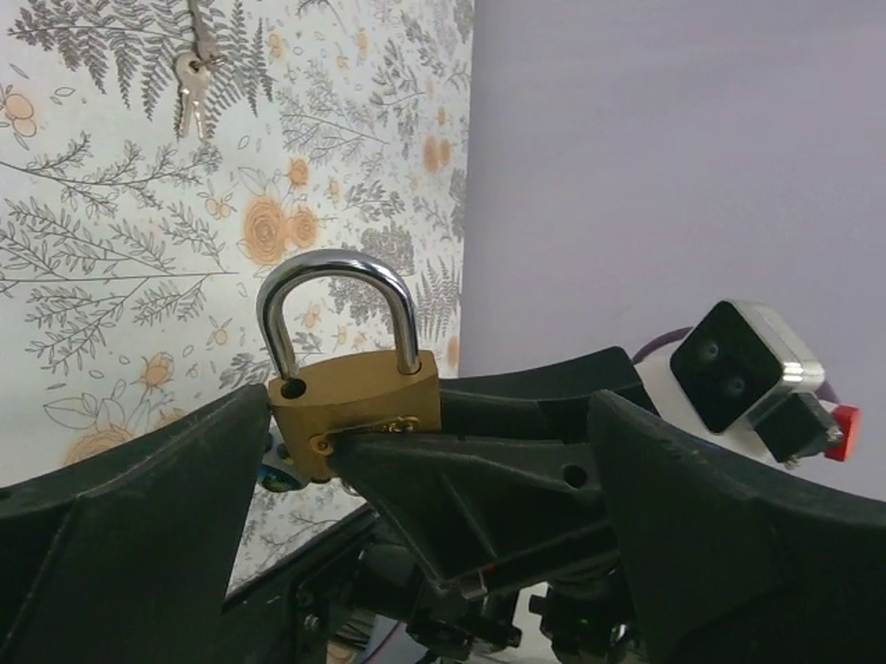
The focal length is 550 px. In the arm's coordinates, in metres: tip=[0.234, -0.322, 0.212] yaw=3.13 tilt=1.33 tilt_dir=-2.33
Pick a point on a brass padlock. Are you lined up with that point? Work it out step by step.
Brass padlock: at (382, 390)
Where the gripper would land, going straight down: (406, 400)
Offset right in the image ≈ -0.004 m
Offset up in the image ≈ 0.003 m
Image right, in the arm's axes = (cos(yaw), sin(yaw)) = (cos(3.13), sin(3.13)) = (-1.000, 0.012)
Image up, in the arm's axes = (-sin(yaw), cos(yaw)) = (-0.012, -1.000)
Move = offset right × image right + offset up × image up = -0.004 × (-1.000, 0.012) + 0.003 × (-0.012, -1.000) = (0.004, -0.003) m
Target = tip + move = (0.234, -0.322) + (0.004, -0.003) = (0.238, -0.325) m
Distance to move = √(0.004² + (-0.003)²) = 0.005 m
Lined up (within 0.02 m)? 0.005 < 0.02, so yes
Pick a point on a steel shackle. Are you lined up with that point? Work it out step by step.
Steel shackle: at (319, 263)
Where the gripper would land, going straight down: (406, 400)
Offset right in the image ≈ -0.027 m
Offset up in the image ≈ 0.037 m
Image right, in the arm's axes = (cos(yaw), sin(yaw)) = (cos(3.13), sin(3.13)) = (-1.000, 0.012)
Image up, in the arm's axes = (-sin(yaw), cos(yaw)) = (-0.012, -1.000)
Move = offset right × image right + offset up × image up = -0.027 × (-1.000, 0.012) + 0.037 × (-0.012, -1.000) = (0.027, -0.037) m
Target = tip + move = (0.234, -0.322) + (0.027, -0.037) = (0.261, -0.359) m
Distance to move = √(0.027² + (-0.037)²) = 0.046 m
Lined up (within 0.02 m)? 0.046 ≥ 0.02, so no
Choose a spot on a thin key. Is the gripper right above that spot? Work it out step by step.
Thin key: at (195, 76)
Where the gripper would land, going straight down: (406, 400)
Offset right in the image ≈ 0.103 m (as if seen from straight overhead; perspective puts the point's pixel left of the landing spot)
Offset up in the image ≈ 0.147 m
Image right, in the arm's axes = (cos(yaw), sin(yaw)) = (cos(3.13), sin(3.13)) = (-1.000, 0.012)
Image up, in the arm's axes = (-sin(yaw), cos(yaw)) = (-0.012, -1.000)
Move = offset right × image right + offset up × image up = 0.103 × (-1.000, 0.012) + 0.147 × (-0.012, -1.000) = (-0.105, -0.146) m
Target = tip + move = (0.234, -0.322) + (-0.105, -0.146) = (0.129, -0.468) m
Distance to move = √((-0.105)² + (-0.146)²) = 0.180 m
Lined up (within 0.02 m)? 0.180 ≥ 0.02, so no
